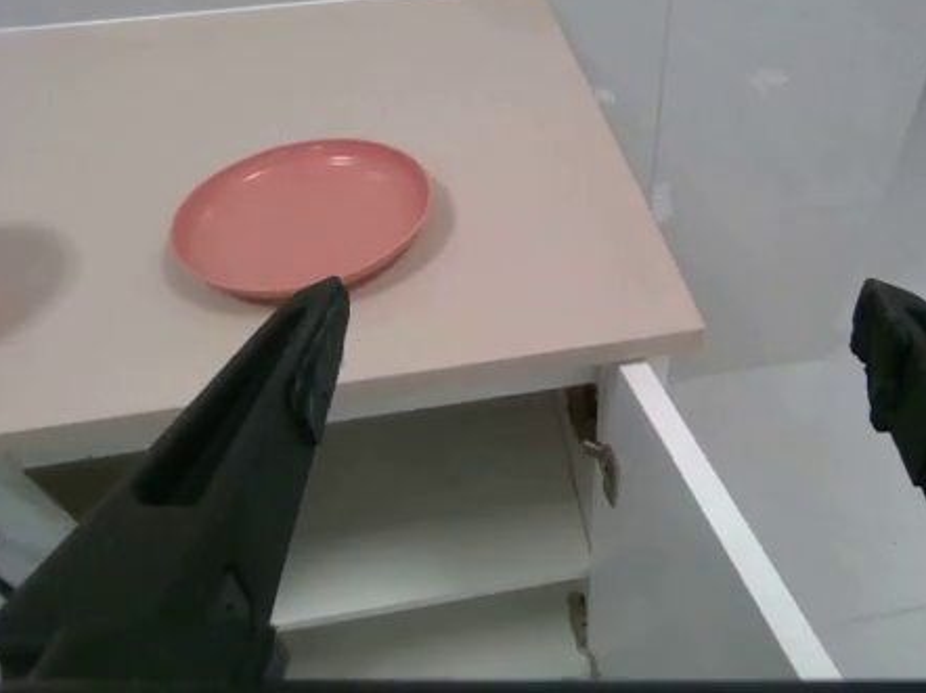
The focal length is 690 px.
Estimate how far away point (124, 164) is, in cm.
52.0
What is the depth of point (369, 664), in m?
0.84
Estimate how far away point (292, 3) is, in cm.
76.8
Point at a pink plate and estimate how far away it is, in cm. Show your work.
Location: (306, 214)
Opposite edges: (173, 241), (429, 196)
Size in pixels = √((429 − 173)² + (241 − 196)²) = 260 px
Actual size ≈ 16.4 cm
Depth = focal length × actual size ÷ size in pixels = 690 × 16.4 ÷ 260 = 43.5 cm
